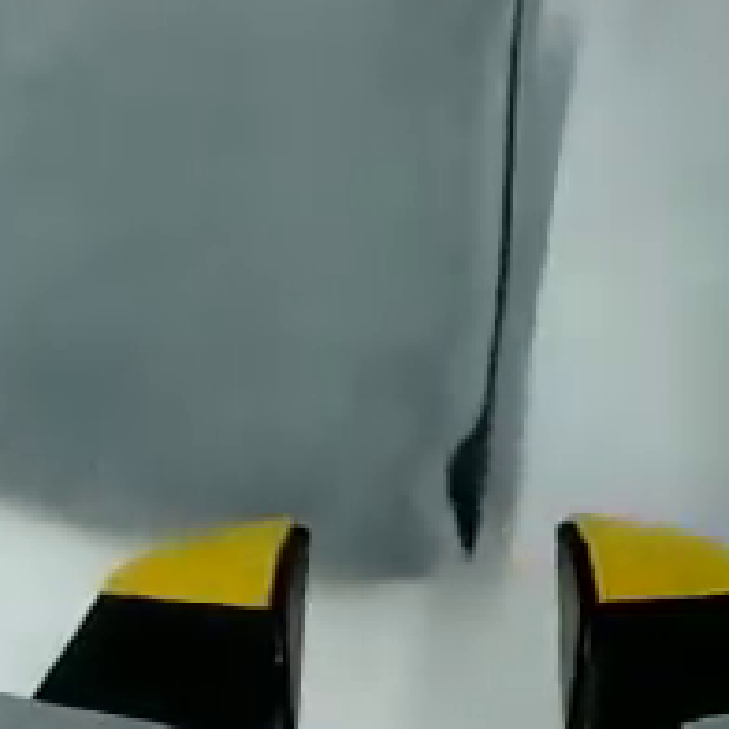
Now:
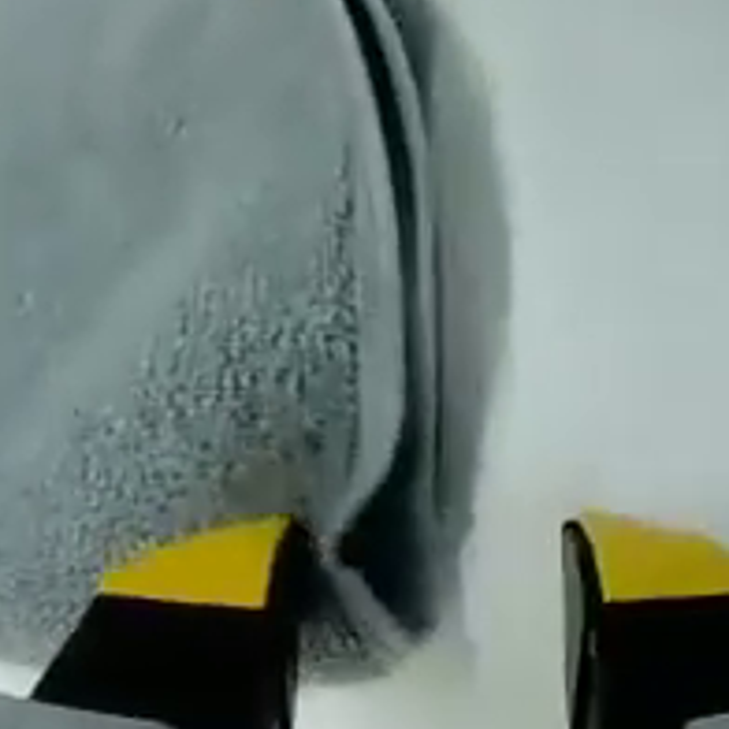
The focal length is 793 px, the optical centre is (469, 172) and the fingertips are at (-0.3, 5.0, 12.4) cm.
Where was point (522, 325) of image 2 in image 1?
[542, 342]
